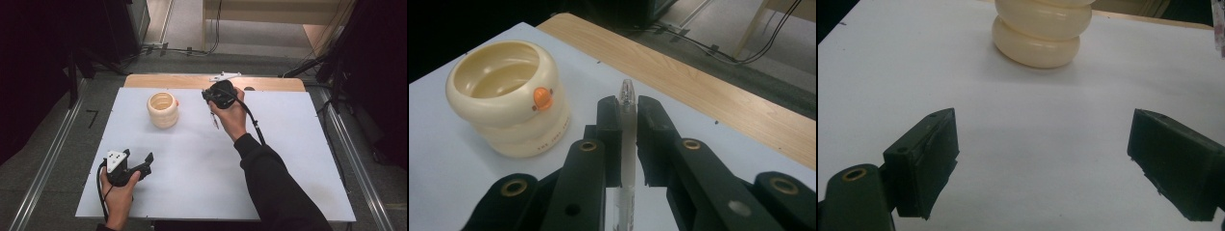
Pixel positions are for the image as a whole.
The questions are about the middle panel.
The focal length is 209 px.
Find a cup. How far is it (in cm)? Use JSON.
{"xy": [507, 98], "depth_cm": 17.2}
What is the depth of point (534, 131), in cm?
20.5
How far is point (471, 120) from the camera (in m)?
0.179
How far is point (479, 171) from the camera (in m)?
0.239
